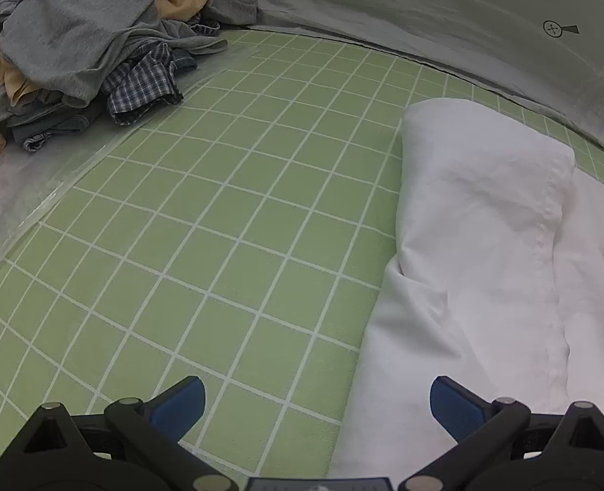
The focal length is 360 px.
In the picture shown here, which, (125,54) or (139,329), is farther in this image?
(125,54)

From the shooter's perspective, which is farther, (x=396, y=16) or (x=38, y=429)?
(x=396, y=16)

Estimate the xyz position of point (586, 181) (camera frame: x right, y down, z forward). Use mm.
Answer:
(276, -75, 267)

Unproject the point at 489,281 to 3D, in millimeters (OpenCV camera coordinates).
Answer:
(128, 22, 221)

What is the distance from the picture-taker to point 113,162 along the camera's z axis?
0.310m

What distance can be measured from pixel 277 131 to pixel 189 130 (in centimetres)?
8.8

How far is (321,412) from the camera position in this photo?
0.614 ft

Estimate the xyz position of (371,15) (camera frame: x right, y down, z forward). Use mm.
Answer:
(95, -346, 445)

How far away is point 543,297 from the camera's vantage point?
8.50 inches

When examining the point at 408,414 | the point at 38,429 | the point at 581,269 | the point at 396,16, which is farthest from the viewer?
the point at 396,16

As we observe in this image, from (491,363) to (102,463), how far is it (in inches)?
8.22

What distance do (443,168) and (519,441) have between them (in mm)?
193

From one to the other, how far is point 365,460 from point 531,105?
0.494 m

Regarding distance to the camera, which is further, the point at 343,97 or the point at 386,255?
the point at 343,97

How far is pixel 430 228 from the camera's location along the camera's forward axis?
8.60 inches

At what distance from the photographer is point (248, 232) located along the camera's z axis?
0.853 ft

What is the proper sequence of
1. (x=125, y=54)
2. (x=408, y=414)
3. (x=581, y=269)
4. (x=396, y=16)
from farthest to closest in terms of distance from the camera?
(x=396, y=16) > (x=125, y=54) > (x=581, y=269) > (x=408, y=414)

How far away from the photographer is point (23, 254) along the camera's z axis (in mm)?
248

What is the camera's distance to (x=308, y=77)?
0.399m

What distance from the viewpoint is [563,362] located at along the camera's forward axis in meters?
0.185

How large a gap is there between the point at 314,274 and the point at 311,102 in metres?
0.213

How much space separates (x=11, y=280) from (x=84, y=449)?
26.6 cm

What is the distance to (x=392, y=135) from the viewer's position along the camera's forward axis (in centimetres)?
33.4
